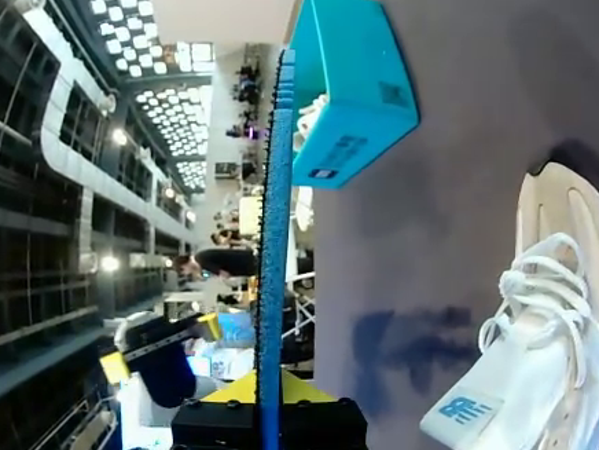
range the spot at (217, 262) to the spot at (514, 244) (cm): 303
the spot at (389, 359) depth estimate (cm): 44
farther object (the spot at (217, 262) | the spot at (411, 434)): spot at (217, 262)
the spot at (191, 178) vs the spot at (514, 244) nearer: spot at (514, 244)
